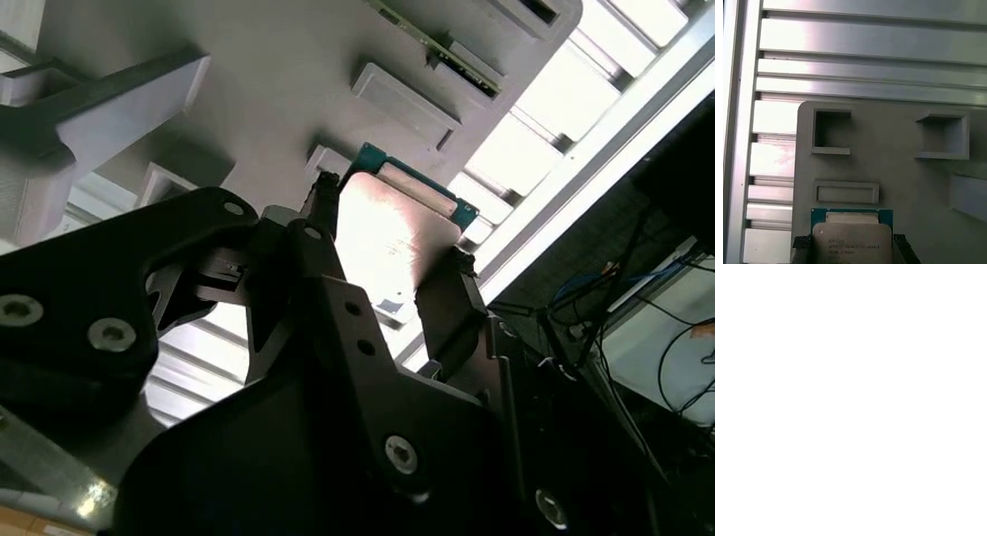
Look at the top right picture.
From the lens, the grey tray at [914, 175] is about 0.27 metres away.
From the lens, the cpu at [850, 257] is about 0.15 metres away.
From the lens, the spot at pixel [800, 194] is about 0.26 metres away.
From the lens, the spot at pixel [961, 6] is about 0.29 metres away.
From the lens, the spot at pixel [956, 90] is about 0.28 metres away.
